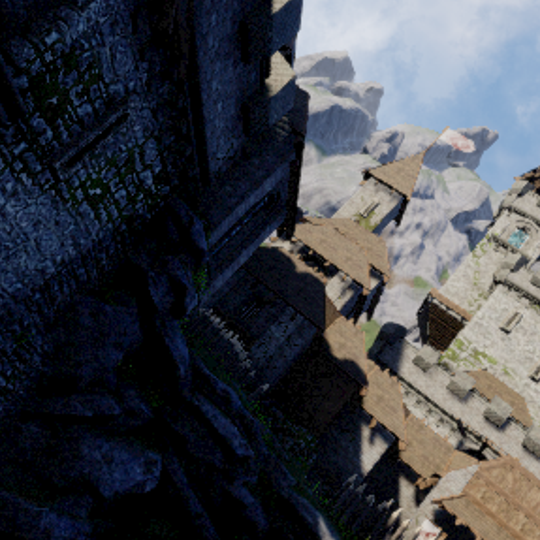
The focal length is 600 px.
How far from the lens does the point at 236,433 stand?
21.5 metres

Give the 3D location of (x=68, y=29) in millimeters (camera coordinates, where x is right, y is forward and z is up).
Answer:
(-3620, 10025, 4366)

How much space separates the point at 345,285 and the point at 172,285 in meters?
22.3

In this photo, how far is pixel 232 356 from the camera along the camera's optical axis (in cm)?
2664

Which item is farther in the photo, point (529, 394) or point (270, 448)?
point (529, 394)

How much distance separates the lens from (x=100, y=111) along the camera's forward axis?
12530 millimetres

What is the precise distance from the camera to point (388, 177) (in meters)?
50.1

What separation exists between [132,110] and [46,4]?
3561 mm

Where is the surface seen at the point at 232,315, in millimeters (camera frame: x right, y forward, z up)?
(-2152, 31820, -2212)

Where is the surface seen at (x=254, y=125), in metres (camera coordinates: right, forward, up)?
(-0.51, 17.49, 4.28)

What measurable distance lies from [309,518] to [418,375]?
29619mm

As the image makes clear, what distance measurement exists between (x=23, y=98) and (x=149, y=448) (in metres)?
12.3

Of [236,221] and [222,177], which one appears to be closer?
[222,177]

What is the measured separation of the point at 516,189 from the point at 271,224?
50722 mm

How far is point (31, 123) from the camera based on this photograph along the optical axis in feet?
36.0

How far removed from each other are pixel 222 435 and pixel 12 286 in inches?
395

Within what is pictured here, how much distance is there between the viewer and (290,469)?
25919 mm

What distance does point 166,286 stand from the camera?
59.6 feet

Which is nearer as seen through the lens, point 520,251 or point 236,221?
point 236,221

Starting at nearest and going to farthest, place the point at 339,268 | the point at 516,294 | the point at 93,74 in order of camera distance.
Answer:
the point at 93,74 < the point at 339,268 < the point at 516,294

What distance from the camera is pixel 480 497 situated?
34917 millimetres

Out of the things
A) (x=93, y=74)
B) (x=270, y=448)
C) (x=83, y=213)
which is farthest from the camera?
(x=270, y=448)

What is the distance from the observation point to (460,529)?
34.4 m
